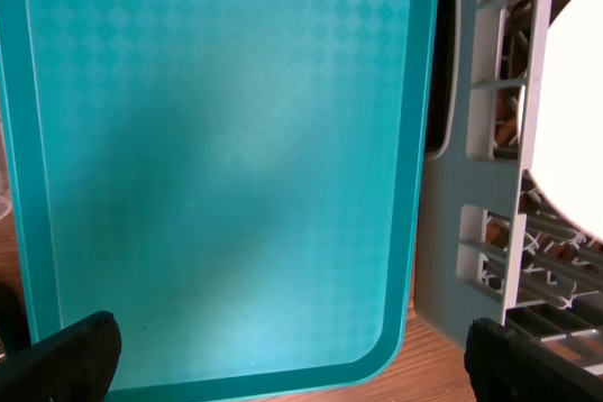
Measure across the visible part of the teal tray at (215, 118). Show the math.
Real size ≈ 30.2 cm
Edge pixels: (15, 201), (417, 201)
Apparent size = 417 − 15 = 402 px
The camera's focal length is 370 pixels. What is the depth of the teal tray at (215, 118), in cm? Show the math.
Distance = focal length × real size / apparent size = 370 × 30.2 / 402 = 27.8 cm
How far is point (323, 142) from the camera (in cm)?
29.9
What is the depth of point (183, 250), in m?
0.292
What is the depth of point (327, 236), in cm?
31.7
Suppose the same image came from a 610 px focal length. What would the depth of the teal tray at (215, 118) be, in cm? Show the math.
Distance = focal length × real size / apparent size = 610 × 30.2 / 402 = 45.8 cm
